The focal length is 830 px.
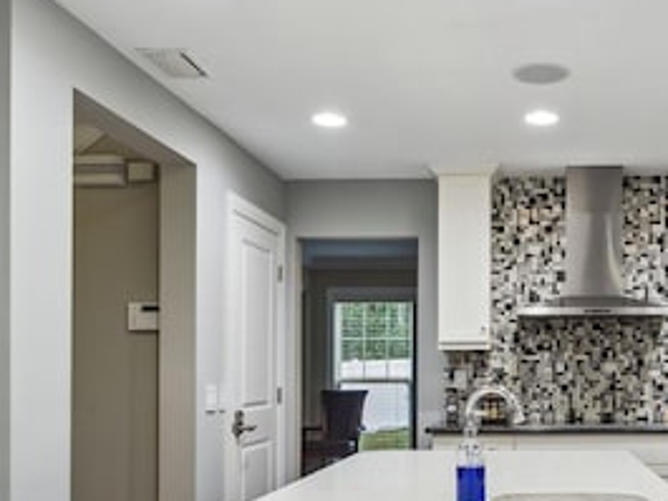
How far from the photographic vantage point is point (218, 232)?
443 cm

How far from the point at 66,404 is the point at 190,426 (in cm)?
109

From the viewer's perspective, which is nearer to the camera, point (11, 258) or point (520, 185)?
point (11, 258)

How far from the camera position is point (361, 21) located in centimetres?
298

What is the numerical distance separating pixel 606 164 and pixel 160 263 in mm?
2482

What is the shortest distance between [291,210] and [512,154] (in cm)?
162

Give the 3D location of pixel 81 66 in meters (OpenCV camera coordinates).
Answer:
(-0.83, -0.62, 3.21)

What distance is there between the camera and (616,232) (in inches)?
184

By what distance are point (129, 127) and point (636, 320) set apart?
3.01m

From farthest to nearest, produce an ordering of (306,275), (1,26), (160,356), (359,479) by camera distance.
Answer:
(306,275) > (160,356) > (1,26) > (359,479)

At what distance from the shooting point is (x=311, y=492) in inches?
84.6

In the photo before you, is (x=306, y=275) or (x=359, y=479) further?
(x=306, y=275)

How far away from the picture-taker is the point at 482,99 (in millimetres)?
3696

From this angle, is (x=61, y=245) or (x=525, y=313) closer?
(x=61, y=245)

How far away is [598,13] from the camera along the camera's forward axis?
8.94 feet

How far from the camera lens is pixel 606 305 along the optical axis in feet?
14.9

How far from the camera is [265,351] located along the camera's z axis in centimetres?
498

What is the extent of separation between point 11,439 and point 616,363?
3395 mm

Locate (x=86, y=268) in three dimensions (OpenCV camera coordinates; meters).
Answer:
(-1.19, 0.11, 4.56)

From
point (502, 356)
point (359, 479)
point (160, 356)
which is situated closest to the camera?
point (359, 479)

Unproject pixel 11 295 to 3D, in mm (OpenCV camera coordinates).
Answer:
(-924, 150, 2729)

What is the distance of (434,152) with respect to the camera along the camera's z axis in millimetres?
4643

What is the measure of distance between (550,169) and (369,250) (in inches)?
91.5
